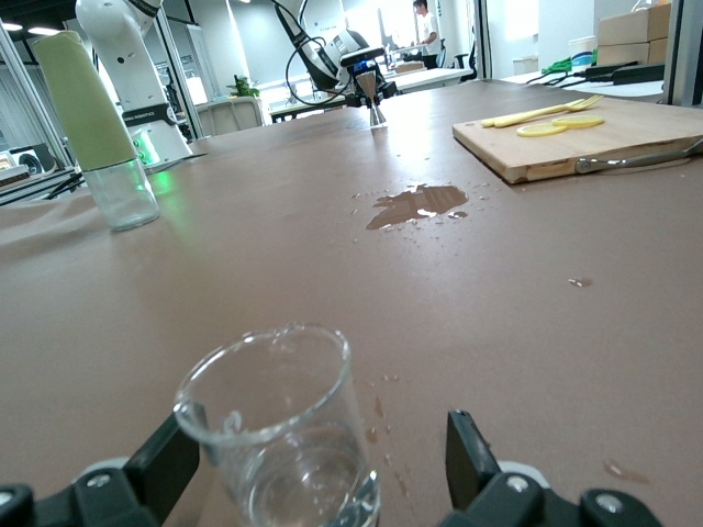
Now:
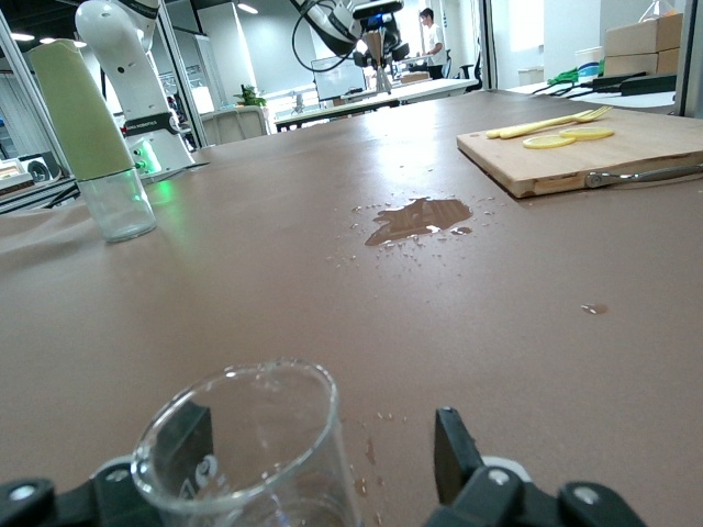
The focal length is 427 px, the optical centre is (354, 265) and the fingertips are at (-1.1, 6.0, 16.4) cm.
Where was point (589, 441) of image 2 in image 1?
[573, 392]
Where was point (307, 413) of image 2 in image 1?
[320, 370]
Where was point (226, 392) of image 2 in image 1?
[245, 355]
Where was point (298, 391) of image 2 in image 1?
[312, 351]
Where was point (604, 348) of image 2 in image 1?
[588, 315]
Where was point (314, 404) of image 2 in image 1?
[327, 362]
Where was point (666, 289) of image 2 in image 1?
[646, 264]
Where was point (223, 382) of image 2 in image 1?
[242, 347]
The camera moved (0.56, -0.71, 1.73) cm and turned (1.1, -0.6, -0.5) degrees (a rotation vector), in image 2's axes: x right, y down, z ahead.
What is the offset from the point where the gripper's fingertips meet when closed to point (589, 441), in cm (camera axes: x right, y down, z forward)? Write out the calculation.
In image 1: (573, 392)
Lens distortion: small
Corrected for the turn = (573, 392) rotated by (-1.1, 0.6, 0.5) degrees = (579, 404)
Shift in y = 404 - 441 = -37 px
Pixels from centre = 404 - 265 = 139 px
Depth = (focal length · move down - pixels from centre · move ahead) / shift = (427 · (-0.71) - 139 · 1.73) / (-37) = (-303.17 - 240.47) / (-37) = -543.64 / (-37) = 14.7 cm
Right of the camera ≈ 8.2 cm
Down from the camera ≈ 6.2 cm
Offset = (right, down, depth) - fingertips = (8.2, 6.2, 14.7) - (-1.1, 6.0, 16.4) = (9.3, 0.2, -1.7) cm
Would the fingertips close on that exact spot? no
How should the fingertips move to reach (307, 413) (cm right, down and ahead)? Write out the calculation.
In image 1: (320, 370)
Lens distortion: small
Corrected for the turn = (320, 370) rotated by (-1.1, 0.6, 0.5) degrees = (323, 378)
Shift in y = 378 - 413 = -35 px
Pixels from centre = 378 - 265 = 113 px
Depth = (focal length · move down - pixels from centre · move ahead) / shift = (427 · (-0.71) - 113 · 1.73) / (-35) = (-303.17 - 195.49) / (-35) = -498.66 / (-35) = 14.2 cm
Right of the camera = (x - centre x) · depth / focal length = (307 - 354) · 14.2 / 427 = -1.6 cm
Down from the camera = (y - centre y) · depth / focal length = (413 - 265) · 14.2 / 427 = 4.9 cm
Offset = (right, down, depth) - fingertips = (-1.6, 4.9, 14.2) - (-1.1, 6.0, 16.4) = (-0.5, -1.1, -2.2) cm
Would the fingertips close on that exact spot? maybe
